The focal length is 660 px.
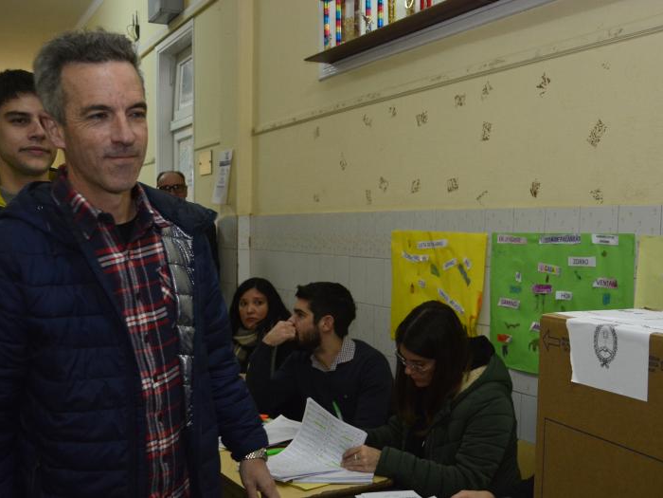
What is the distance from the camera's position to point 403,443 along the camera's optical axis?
90.7 inches

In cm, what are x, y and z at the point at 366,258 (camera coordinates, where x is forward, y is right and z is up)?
(322, 17, -5)

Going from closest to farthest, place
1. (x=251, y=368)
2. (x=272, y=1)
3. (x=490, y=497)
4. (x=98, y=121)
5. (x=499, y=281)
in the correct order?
(x=98, y=121) < (x=490, y=497) < (x=499, y=281) < (x=251, y=368) < (x=272, y=1)

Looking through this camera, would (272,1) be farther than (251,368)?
Yes

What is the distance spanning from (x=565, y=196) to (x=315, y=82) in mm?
1842

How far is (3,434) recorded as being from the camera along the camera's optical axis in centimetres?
118

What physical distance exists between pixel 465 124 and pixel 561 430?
150 centimetres

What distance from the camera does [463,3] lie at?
2.49m

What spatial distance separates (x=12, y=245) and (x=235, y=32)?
134 inches

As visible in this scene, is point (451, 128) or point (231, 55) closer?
point (451, 128)

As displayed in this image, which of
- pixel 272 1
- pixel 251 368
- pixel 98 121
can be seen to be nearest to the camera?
pixel 98 121

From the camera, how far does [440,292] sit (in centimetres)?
273

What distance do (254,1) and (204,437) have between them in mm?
3503

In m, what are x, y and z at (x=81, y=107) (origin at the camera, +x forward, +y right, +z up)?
(1.21, -0.44, 0.25)

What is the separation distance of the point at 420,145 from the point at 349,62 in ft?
2.25

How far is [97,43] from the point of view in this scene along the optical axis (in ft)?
4.05

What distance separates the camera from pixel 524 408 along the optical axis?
2.32 meters

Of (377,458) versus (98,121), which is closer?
(98,121)

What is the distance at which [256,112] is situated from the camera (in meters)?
4.26

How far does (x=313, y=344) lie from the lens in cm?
279

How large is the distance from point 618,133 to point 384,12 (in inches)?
53.0

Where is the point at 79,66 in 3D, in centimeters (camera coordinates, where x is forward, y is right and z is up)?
(122, -45, 33)

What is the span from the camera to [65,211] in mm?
1206
